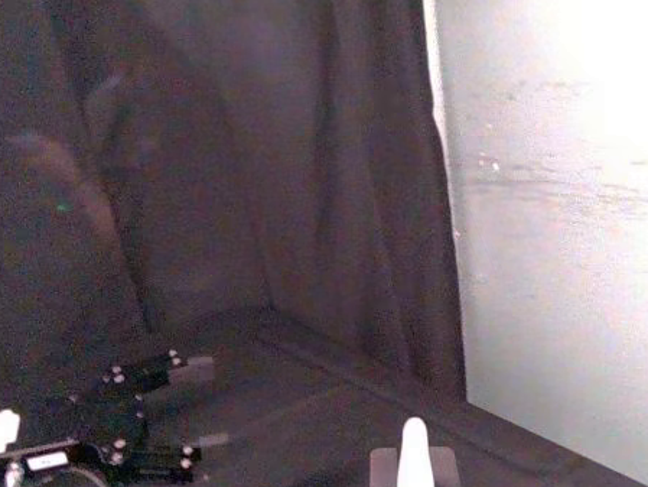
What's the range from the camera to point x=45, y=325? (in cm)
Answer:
81 centimeters, roughly.
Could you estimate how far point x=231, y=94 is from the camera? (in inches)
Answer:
Looks like 33 inches.
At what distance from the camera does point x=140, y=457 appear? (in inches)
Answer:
I'd estimate 15 inches.
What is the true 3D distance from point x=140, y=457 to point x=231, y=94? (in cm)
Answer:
Straight line: 58 centimeters.
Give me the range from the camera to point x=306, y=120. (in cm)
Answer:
It's about 87 centimeters away.
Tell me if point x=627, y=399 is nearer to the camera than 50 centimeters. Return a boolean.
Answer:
false
